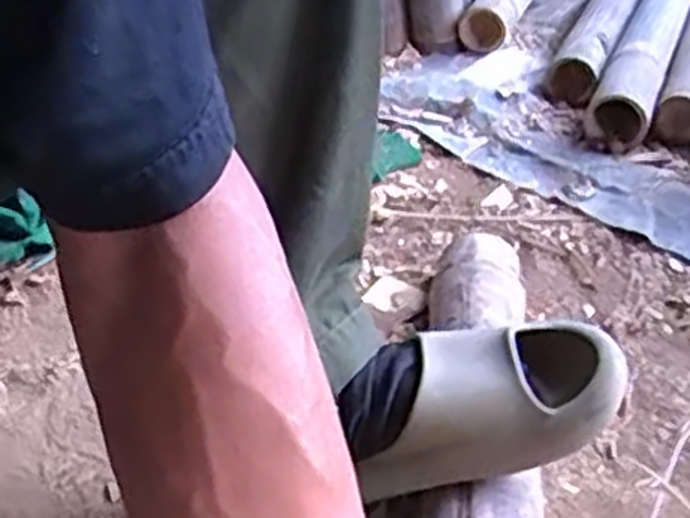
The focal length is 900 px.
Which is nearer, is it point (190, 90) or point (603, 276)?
point (190, 90)

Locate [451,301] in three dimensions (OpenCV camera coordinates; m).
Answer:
(0.081, 0.033, 0.687)

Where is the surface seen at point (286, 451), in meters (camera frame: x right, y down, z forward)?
(-0.017, 0.058, 0.274)

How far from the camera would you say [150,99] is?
258 mm

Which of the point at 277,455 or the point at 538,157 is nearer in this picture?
the point at 277,455

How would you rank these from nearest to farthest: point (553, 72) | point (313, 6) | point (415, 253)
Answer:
point (313, 6) < point (415, 253) < point (553, 72)

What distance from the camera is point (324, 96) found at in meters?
0.432

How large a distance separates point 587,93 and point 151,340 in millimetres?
788

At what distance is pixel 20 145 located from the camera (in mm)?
244

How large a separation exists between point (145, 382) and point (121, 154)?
2.78 inches

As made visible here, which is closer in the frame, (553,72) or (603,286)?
(603,286)

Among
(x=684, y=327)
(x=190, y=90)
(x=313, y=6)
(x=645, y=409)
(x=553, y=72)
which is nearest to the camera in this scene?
(x=190, y=90)

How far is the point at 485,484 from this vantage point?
1.641 ft

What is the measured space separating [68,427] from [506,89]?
62.4 centimetres

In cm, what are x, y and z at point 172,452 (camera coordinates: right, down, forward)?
(-5.1, 5.8, 27.7)

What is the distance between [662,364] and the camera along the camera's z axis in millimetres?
696

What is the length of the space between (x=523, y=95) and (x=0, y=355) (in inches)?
24.36

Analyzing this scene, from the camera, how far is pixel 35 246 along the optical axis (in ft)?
2.445

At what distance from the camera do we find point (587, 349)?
50.9 centimetres

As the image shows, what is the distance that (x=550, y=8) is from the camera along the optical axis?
125.5 cm

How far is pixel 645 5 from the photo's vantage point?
1.174m

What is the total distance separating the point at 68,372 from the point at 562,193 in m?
0.477

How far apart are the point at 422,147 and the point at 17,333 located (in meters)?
0.438
